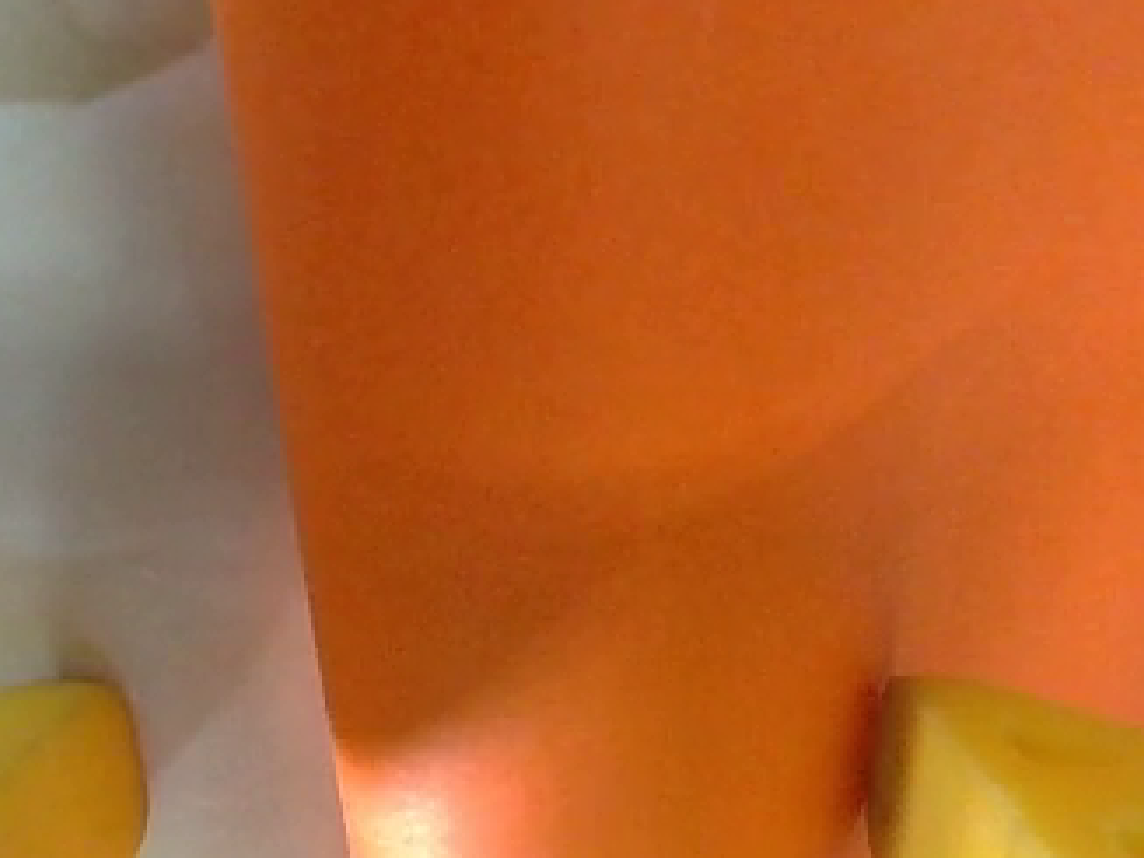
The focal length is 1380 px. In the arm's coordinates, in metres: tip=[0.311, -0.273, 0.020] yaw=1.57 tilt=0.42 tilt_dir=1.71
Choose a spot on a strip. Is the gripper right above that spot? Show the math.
Strip: pixel (785, 85)
Spot straight below the gripper: (492, 738)
Gap right in the picture ≈ 0.018 m
Gap up in the picture ≈ 0.044 m
Picture right, in the arm's axes = (cos(yaw), sin(yaw)) = (cos(1.57), sin(1.57)) = (0.001, 1.000)
Picture up, in the arm's axes = (-sin(yaw), cos(yaw)) = (-1.000, 0.001)
Move = gap right × picture right + gap up × picture up = 0.018 × (0.001, 1.000) + 0.044 × (-1.000, 0.001) = (-0.044, 0.018) m
Target = tip + move = (0.311, -0.273) + (-0.044, 0.018) = (0.267, -0.255) m
Length of the move = √((-0.044)² + 0.018²) = 0.048 m
Lined up (within 0.02 m)? 0.048 ≥ 0.02, so no
